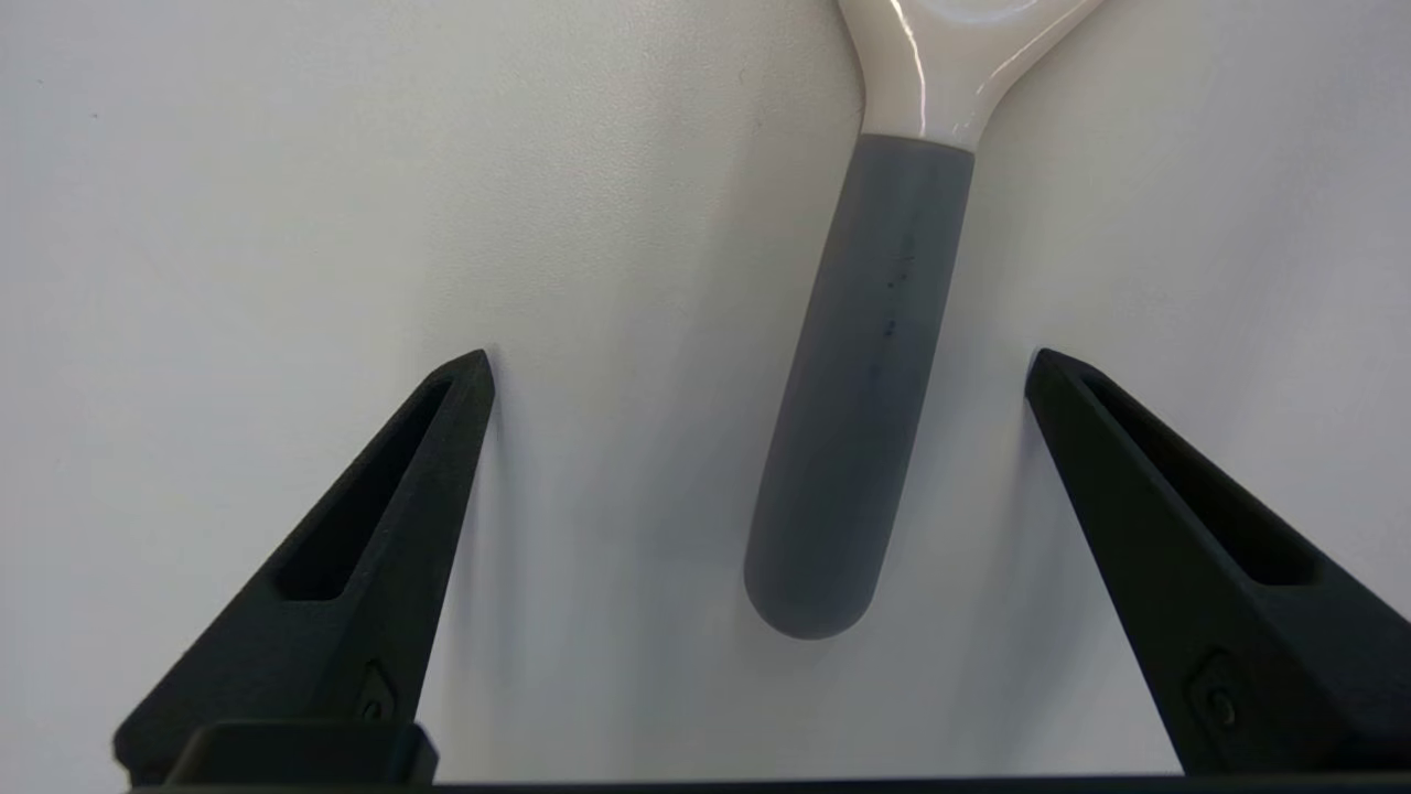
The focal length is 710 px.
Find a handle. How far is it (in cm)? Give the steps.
Position in the image: (854, 393)
Endpoints: (796, 636), (914, 140)
Span in pixels = sqrt((914 - 796)^2 + (636 - 140)^2) = 510 px
Physical span ≈ 8.2 cm
Depth = focal length * physical span / span in pixels = 710 * 8.2 / 510 = 11.4 cm
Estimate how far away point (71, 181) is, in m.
0.118
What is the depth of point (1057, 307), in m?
0.122
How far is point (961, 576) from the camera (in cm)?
14.1
